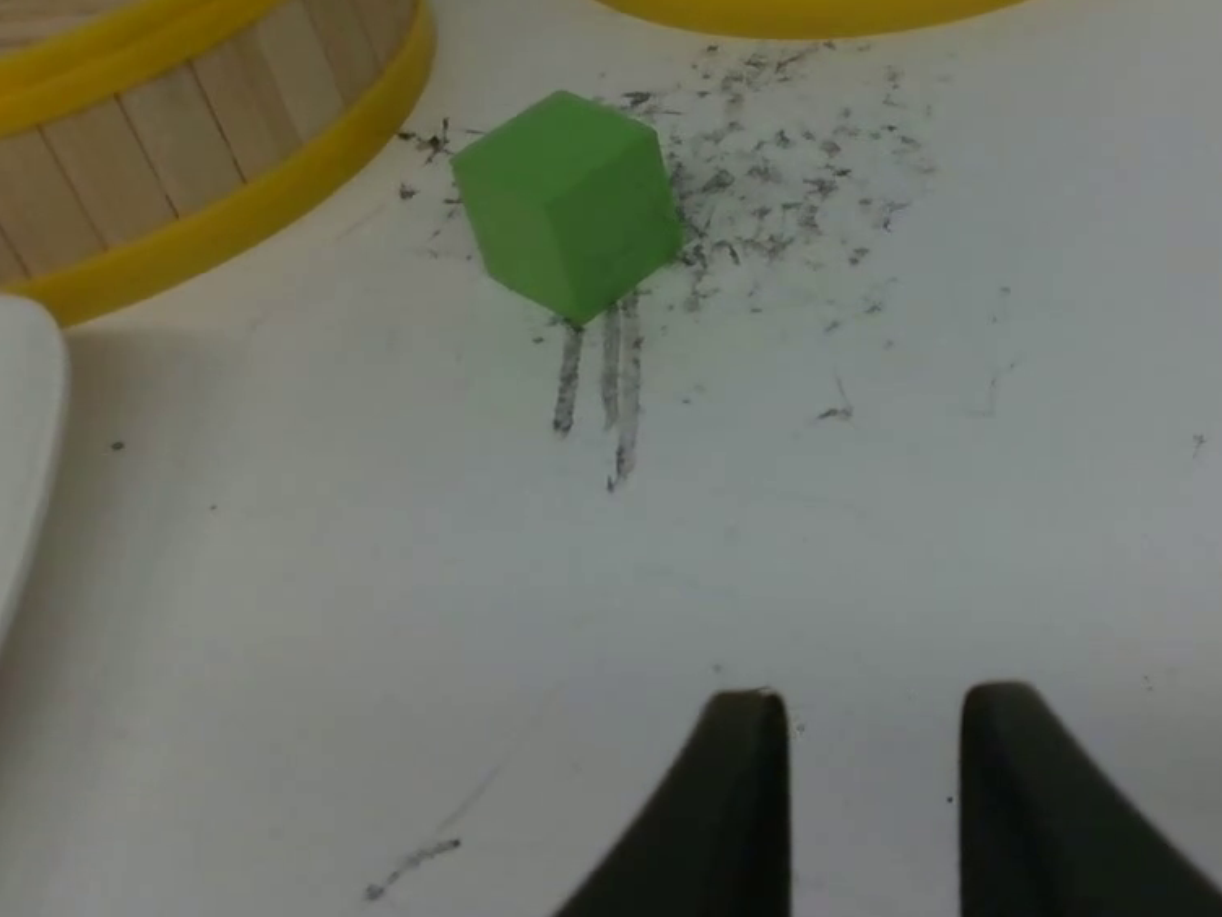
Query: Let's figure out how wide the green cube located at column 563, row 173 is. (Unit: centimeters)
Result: approximately 5.0 centimeters
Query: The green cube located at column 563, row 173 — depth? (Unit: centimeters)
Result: approximately 31.7 centimeters
